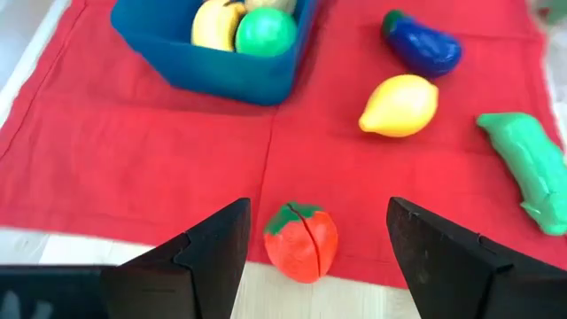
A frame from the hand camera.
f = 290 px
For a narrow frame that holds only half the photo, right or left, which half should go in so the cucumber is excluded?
left
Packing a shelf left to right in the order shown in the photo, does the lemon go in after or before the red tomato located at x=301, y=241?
after
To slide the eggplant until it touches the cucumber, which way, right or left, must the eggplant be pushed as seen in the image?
right
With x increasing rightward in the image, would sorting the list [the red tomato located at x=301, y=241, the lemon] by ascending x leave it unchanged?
yes
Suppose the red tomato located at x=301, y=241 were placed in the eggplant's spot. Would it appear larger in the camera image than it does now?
no
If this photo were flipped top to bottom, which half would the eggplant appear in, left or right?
right
